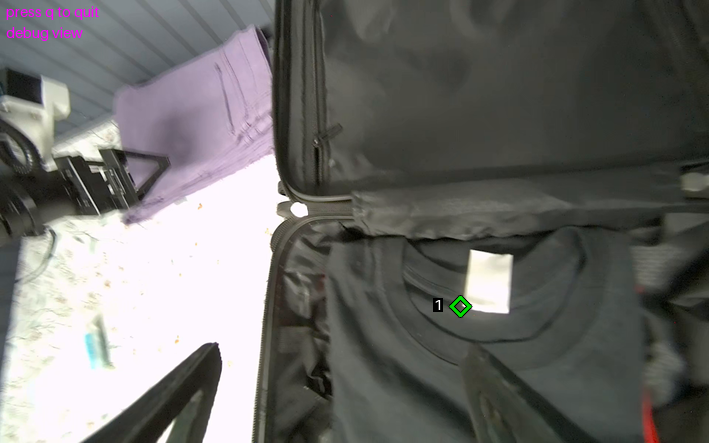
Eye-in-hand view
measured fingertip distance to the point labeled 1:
154 mm
